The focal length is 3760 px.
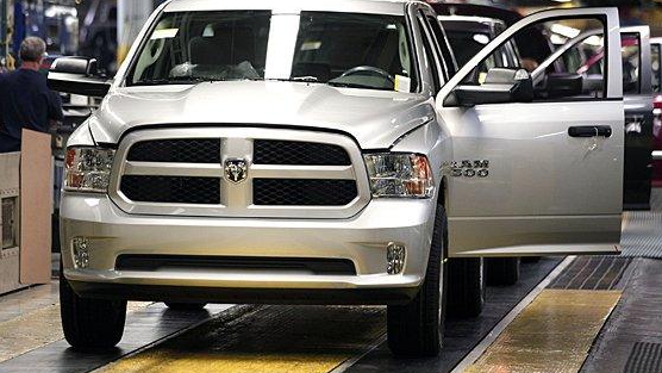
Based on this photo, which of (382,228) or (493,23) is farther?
(493,23)

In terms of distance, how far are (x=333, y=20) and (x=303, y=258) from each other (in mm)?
3598

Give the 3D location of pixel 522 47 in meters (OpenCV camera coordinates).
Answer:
(1.93, -1.41, 38.03)

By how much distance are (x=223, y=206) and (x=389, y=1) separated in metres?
4.04

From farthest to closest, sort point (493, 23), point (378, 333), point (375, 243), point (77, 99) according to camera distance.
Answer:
1. point (77, 99)
2. point (493, 23)
3. point (378, 333)
4. point (375, 243)

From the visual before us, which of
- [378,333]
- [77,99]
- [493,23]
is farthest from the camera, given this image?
[77,99]

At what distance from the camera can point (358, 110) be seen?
765 inches

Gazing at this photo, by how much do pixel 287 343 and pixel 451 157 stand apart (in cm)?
140

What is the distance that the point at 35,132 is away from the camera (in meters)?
27.0

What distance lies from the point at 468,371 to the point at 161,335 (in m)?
3.16

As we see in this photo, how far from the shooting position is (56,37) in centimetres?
4141

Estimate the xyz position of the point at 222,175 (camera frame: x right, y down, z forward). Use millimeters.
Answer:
(-543, -53, 18766)

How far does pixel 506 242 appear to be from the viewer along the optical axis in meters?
21.8

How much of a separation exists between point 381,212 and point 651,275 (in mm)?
11700

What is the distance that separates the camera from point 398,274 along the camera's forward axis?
740 inches

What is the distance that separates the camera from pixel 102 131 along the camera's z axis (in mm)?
19329

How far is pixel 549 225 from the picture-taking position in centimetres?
2206

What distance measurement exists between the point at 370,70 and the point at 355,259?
2948 mm

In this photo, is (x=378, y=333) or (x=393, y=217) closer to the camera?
(x=393, y=217)

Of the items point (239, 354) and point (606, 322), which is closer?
point (239, 354)

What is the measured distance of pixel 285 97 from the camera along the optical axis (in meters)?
19.6

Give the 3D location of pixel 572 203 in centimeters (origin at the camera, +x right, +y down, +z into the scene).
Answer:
(141, 10, 2208)

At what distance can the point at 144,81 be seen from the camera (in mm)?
21313
